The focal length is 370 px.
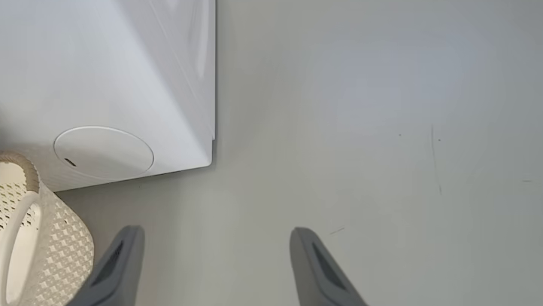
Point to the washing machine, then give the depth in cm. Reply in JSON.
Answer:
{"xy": [63, 19], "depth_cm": 24.1}

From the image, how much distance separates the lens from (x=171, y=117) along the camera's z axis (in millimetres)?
343

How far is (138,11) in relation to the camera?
0.898 feet

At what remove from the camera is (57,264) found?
323mm

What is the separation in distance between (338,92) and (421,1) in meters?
0.169

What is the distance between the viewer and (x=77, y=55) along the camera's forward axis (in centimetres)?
26.7

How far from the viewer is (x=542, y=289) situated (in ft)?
1.081

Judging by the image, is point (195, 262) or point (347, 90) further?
point (347, 90)

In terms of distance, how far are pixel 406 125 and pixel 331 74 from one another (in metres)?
0.112

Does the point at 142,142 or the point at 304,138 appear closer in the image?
the point at 142,142

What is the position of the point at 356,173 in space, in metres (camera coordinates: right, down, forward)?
(0.088, 0.023, 0.410)

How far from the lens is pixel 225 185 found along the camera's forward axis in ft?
1.412

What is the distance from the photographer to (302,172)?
42.1 cm

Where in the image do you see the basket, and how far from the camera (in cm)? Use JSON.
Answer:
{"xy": [56, 260], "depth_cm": 32.1}

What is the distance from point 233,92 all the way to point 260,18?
0.138m

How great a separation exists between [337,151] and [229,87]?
17.4 centimetres

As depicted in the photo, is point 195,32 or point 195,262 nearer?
point 195,262

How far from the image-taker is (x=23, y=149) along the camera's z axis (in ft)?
1.173

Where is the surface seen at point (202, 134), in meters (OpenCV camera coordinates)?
(-0.075, -0.020, 0.403)
